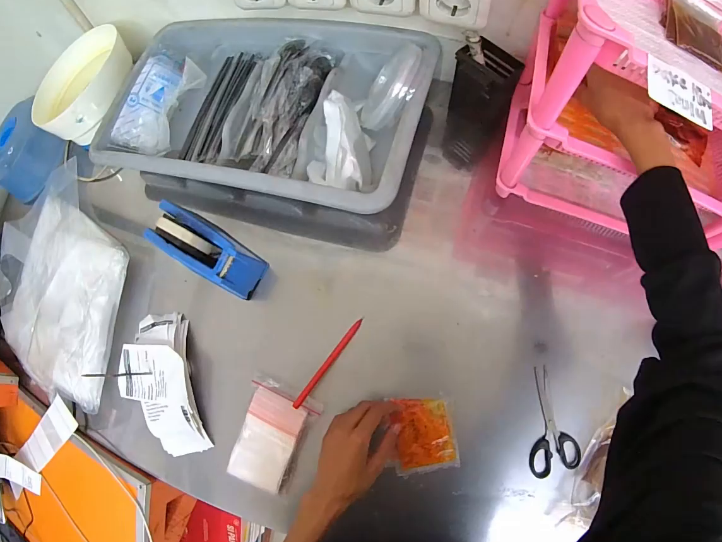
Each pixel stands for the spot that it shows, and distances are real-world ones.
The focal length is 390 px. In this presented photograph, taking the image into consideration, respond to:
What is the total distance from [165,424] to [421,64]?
1.893 ft

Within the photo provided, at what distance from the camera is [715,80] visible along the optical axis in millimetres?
215

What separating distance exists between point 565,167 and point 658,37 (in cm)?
26.6

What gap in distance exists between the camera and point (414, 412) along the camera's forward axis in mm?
436

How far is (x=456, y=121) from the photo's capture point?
54.5 cm

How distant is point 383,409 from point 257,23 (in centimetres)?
59.4

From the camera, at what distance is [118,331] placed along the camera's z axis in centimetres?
51.0

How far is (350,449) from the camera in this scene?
0.361 metres

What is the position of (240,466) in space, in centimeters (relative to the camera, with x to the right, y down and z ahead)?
(-16.6, 24.9, 44.1)

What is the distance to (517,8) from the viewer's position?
36.2 cm

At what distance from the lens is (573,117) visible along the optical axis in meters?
0.367

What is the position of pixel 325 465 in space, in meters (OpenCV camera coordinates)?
(-0.043, 0.204, 0.373)

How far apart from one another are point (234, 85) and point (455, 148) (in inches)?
14.72

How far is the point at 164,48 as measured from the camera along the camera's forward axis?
54.0cm

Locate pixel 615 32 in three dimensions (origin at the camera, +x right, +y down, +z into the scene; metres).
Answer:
(0.154, -0.158, 0.173)

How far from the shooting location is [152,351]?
46.2 cm
